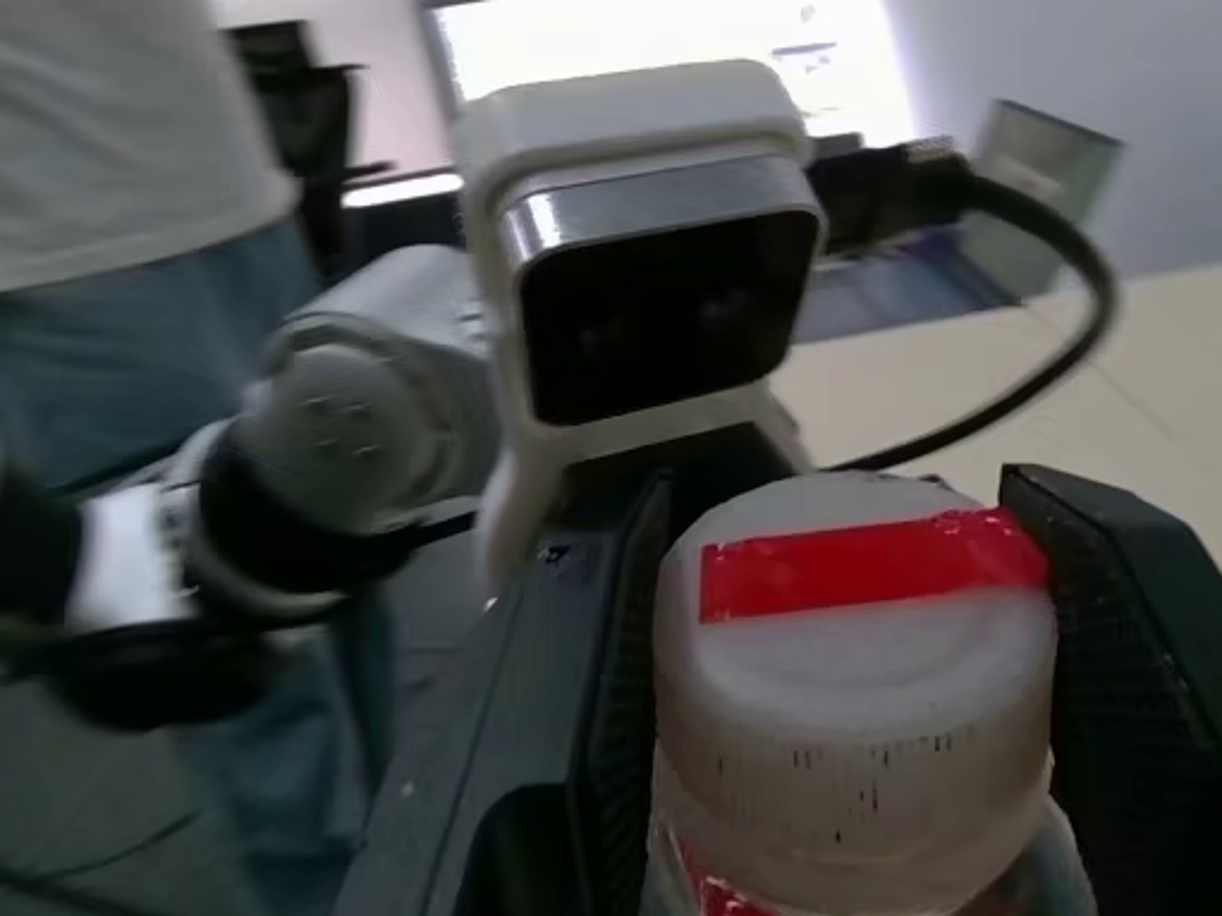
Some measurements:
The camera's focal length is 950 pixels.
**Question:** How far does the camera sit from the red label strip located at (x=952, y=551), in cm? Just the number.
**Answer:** 8.2

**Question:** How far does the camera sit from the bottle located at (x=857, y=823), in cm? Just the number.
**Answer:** 7.6

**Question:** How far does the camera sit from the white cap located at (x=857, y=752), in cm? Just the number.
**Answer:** 7.5

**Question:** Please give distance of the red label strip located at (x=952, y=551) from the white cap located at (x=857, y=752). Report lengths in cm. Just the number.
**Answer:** 1.9

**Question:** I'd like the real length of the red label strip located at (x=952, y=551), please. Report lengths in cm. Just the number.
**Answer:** 3.0

